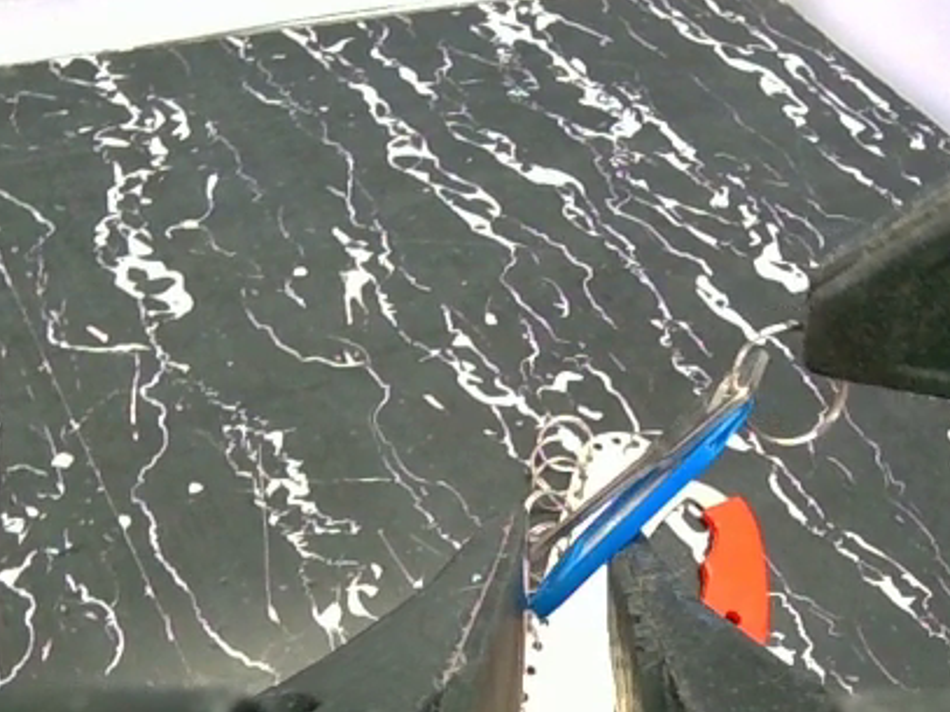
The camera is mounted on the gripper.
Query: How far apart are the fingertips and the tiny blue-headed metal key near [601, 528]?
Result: 1.3 cm.
